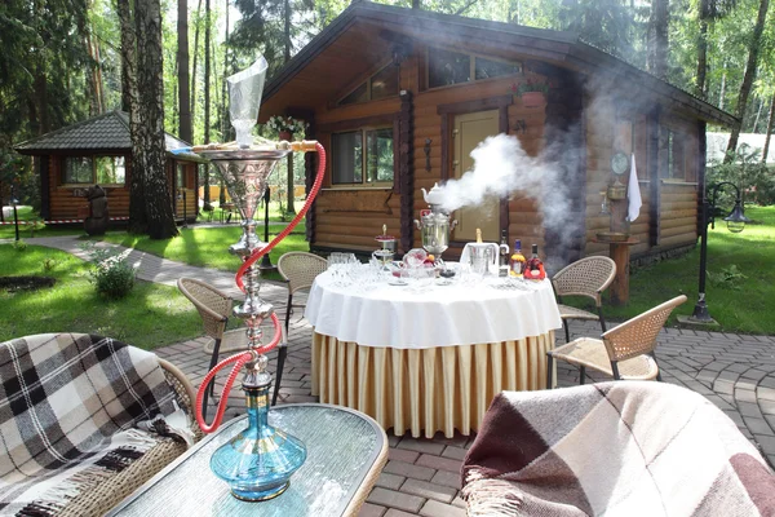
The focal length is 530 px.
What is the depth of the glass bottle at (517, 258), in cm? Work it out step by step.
Edges: (521, 241), (512, 275)
True size ≈ 24.8 cm
Size in pixels = √((521 − 512)² + (275 − 241)²) = 35 px
Depth = focal length × true size / size in pixels = 530 × 24.8 / 35 = 375.5 cm
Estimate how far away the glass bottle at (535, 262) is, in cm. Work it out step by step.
Edges: (534, 244), (534, 279)
True size ≈ 24.2 cm
Size in pixels = 279 − 244 = 35 px
Depth = focal length × true size / size in pixels = 530 × 24.2 / 35 = 366.5 cm
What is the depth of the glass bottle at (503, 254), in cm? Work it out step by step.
Edges: (504, 229), (503, 273)
True size ≈ 32.2 cm
Size in pixels = √((504 − 503)² + (273 − 229)²) = 44 px
Depth = focal length × true size / size in pixels = 530 × 32.2 / 44 = 387.9 cm
